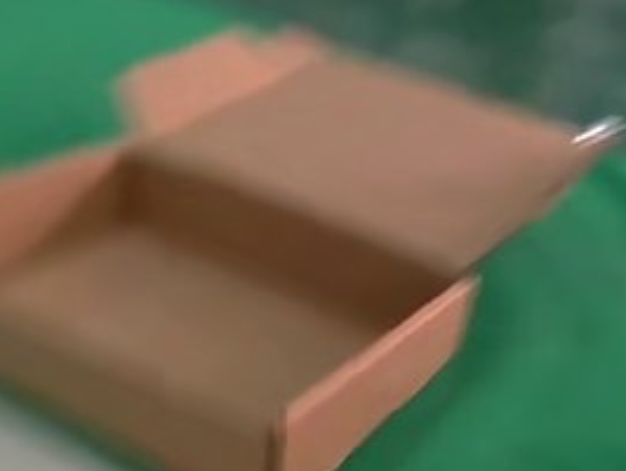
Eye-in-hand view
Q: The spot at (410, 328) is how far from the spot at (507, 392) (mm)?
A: roughly 92mm
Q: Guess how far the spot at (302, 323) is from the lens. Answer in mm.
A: roughly 531mm
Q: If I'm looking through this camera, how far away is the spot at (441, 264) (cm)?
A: roughly 50.2cm
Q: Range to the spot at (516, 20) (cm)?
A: roughly 397.9cm
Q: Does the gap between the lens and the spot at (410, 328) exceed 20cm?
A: yes
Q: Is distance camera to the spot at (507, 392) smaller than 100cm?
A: yes
